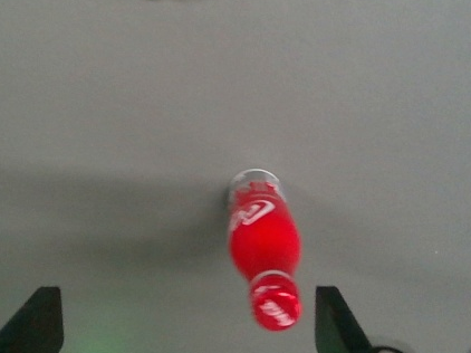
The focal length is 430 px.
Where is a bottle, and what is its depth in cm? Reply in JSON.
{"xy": [266, 247], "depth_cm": 26.9}
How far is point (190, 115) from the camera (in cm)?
40.0
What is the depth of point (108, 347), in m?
0.464
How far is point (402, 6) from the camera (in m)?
0.375
